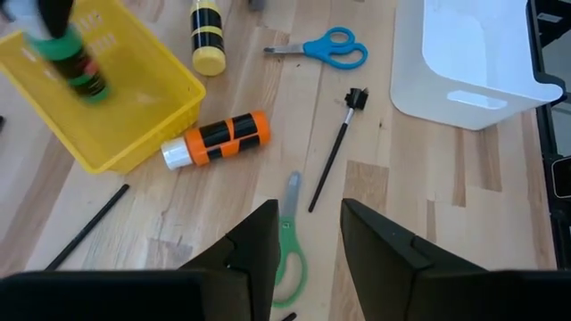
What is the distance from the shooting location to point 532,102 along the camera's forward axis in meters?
0.263

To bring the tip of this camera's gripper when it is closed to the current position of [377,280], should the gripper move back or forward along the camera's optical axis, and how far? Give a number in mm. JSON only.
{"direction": "back", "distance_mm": 35}

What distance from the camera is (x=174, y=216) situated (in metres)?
0.267

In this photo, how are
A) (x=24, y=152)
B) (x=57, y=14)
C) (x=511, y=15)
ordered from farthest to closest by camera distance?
(x=511, y=15), (x=24, y=152), (x=57, y=14)

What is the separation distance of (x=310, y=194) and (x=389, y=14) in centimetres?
27.0

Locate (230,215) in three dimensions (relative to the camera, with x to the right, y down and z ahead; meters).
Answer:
(-0.054, 0.049, 0.274)

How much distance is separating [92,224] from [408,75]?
0.330 metres

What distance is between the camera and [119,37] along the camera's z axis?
303 mm

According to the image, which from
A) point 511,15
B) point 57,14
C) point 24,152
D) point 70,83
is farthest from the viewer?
point 511,15

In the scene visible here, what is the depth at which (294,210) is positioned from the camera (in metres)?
0.282

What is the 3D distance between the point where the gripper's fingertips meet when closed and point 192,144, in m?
0.180

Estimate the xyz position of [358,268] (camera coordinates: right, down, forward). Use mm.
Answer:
(22, 32, 88)

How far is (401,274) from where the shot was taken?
0.205 feet

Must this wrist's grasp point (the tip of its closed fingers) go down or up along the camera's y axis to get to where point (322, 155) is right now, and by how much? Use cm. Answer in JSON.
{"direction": "up", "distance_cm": 2.7}

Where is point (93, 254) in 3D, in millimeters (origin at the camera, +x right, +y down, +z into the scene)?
(-169, 79, 249)

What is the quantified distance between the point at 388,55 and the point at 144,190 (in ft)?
1.039

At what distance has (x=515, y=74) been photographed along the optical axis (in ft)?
1.042

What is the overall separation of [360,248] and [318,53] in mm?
296

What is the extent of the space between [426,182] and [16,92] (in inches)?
16.98

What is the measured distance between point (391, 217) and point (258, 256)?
0.255 m

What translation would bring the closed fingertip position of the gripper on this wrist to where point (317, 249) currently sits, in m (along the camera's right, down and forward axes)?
(0.018, 0.062, 0.163)

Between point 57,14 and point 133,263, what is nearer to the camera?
point 57,14

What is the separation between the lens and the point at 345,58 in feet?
1.141

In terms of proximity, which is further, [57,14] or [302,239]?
[302,239]

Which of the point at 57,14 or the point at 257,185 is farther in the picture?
the point at 257,185

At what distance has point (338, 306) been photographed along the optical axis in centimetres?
25.9

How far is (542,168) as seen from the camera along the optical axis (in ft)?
1.083
